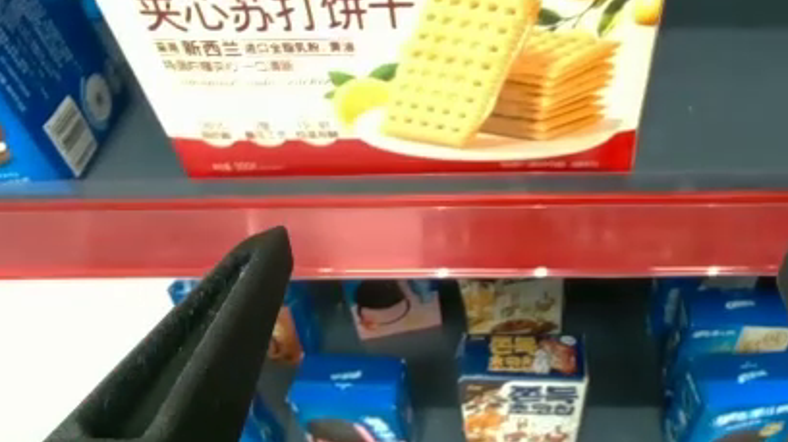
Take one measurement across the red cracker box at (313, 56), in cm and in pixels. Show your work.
Actual size ~ 20.3 cm
Edges: (128, 56), (651, 56)
Apparent size = 651 - 128 = 523 px
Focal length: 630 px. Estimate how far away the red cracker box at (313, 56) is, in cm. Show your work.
Depth = focal length * actual size / apparent size = 630 * 20.3 / 523 = 24.5 cm
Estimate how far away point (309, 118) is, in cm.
26.7
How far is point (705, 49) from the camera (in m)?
0.349
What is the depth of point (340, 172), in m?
0.290
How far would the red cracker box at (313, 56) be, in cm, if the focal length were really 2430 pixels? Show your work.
Depth = focal length * actual size / apparent size = 2430 * 20.3 / 523 = 94.3 cm
